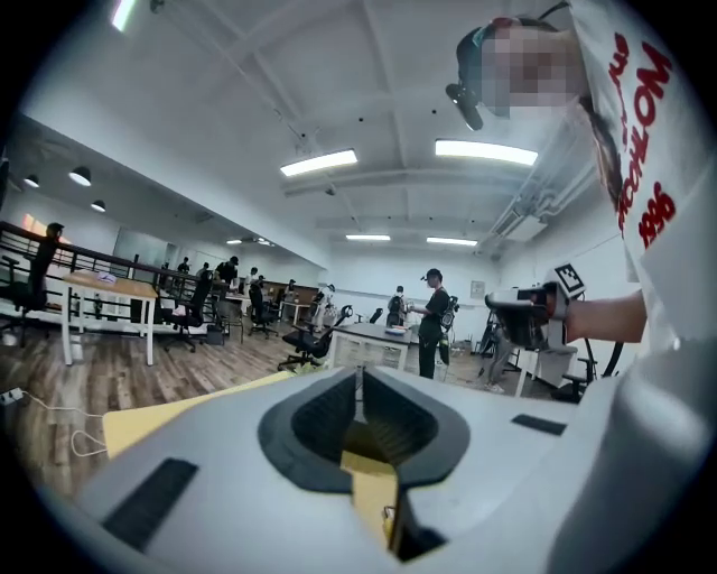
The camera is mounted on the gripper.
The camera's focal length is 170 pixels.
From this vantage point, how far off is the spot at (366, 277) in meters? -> 5.1
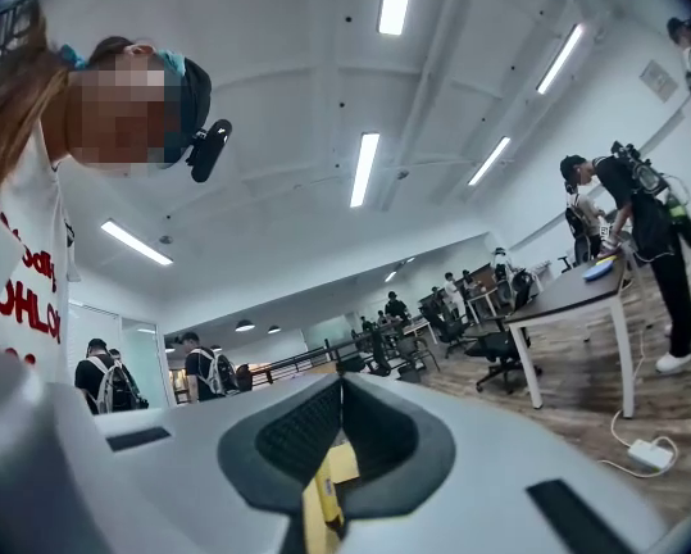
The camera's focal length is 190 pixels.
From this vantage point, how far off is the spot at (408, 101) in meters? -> 2.0
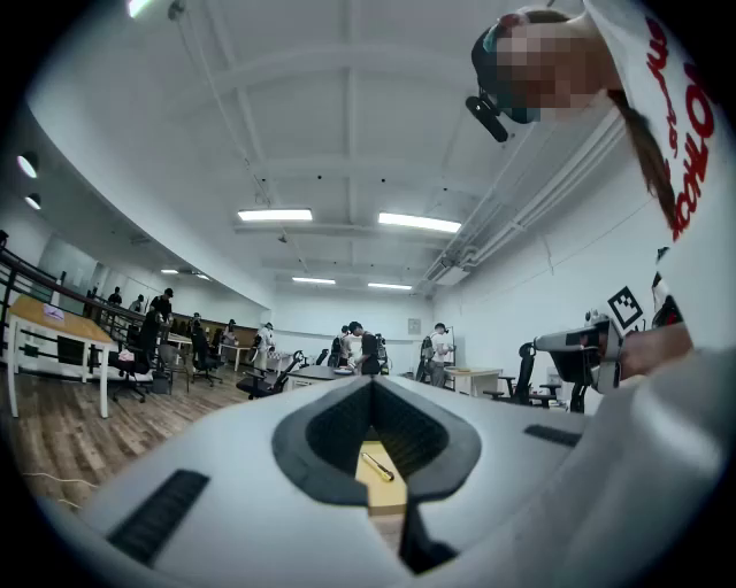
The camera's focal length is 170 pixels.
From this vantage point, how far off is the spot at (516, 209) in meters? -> 2.2
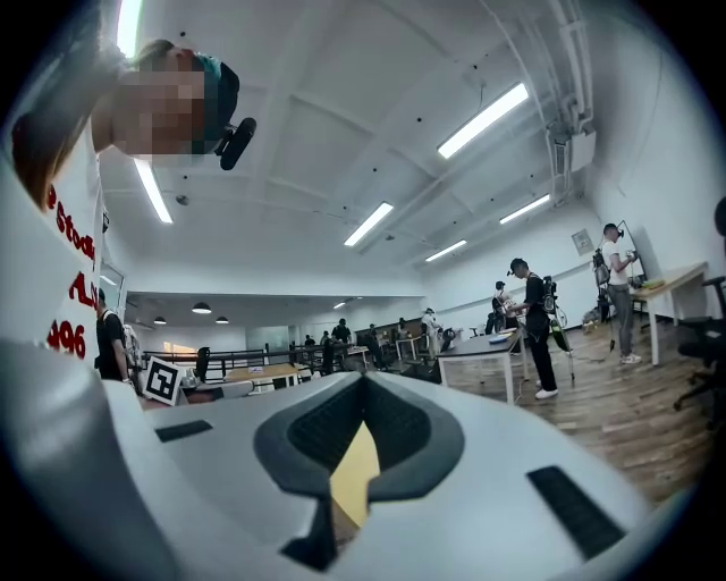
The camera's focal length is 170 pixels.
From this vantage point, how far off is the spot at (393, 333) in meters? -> 5.5
